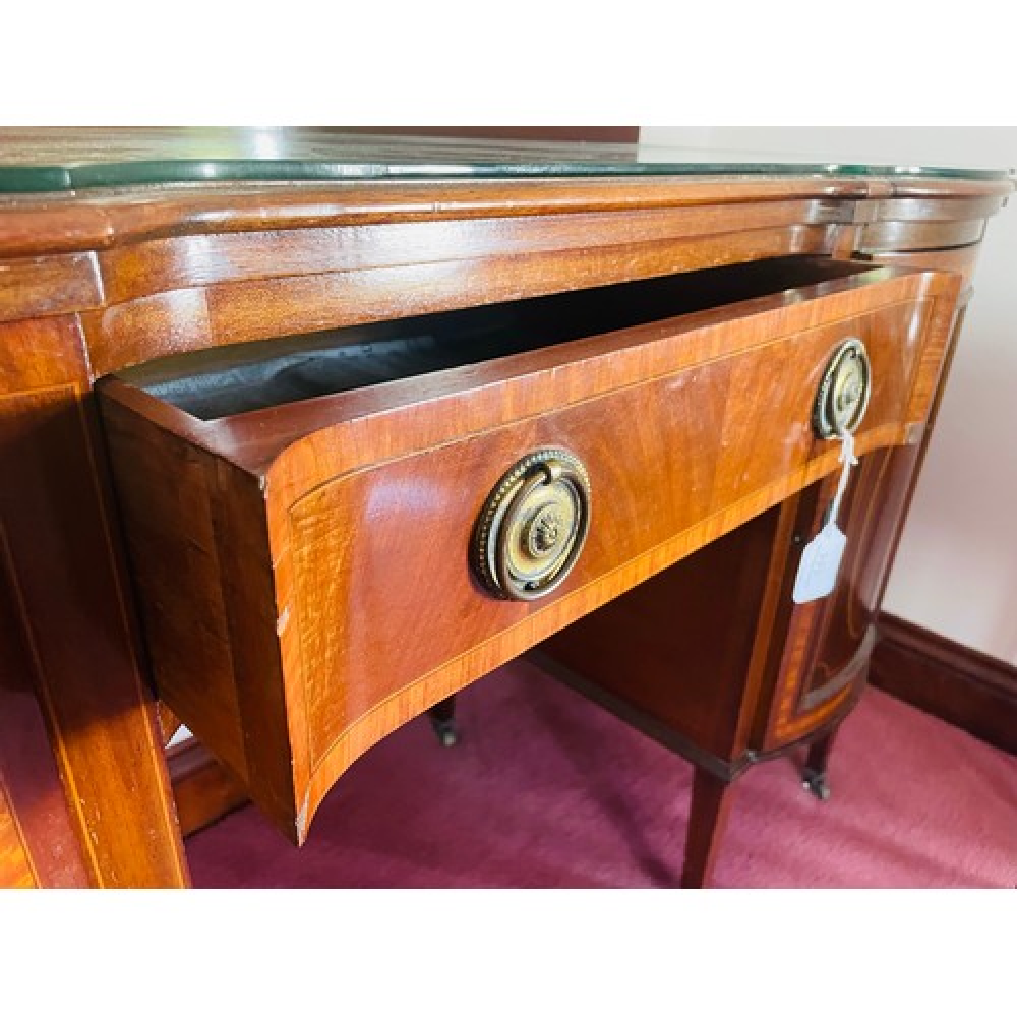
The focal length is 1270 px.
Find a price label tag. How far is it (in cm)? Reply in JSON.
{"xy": [826, 540], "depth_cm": 80.1}
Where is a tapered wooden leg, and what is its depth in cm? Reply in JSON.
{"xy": [704, 826], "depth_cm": 98.9}
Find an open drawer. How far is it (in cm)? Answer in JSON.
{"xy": [476, 485], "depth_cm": 54.9}
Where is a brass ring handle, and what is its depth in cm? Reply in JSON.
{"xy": [533, 525], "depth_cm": 57.5}
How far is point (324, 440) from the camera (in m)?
0.49
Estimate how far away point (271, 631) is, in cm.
49.2
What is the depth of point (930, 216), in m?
0.84
